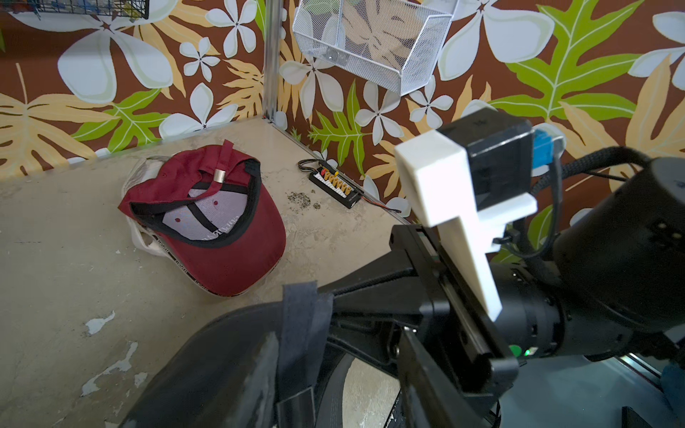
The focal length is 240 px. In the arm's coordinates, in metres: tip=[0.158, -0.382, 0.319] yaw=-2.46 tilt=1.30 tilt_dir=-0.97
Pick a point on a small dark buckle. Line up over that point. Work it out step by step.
Small dark buckle: pixel (295, 406)
Spot straight below the gripper: (319, 376)
Error right in the picture ≈ -0.010 m
Error up in the picture ≈ -0.010 m
Picture right, in the arm's axes = (cos(yaw), sin(yaw)) = (cos(-2.46), sin(-2.46)) = (-0.777, -0.630)
Picture up, in the arm's axes = (-sin(yaw), cos(yaw)) = (0.630, -0.777)
Move = error right × picture right + error up × picture up = -0.010 × (-0.777, -0.630) + (-0.010) × (0.630, -0.777) = (0.001, 0.014) m
Target = tip + move = (0.158, -0.382) + (0.001, 0.014) = (0.159, -0.368) m
Length of the move = √(0.001² + 0.014²) = 0.014 m
Lined up before moving (within 0.02 m)? 0.014 < 0.02, so yes
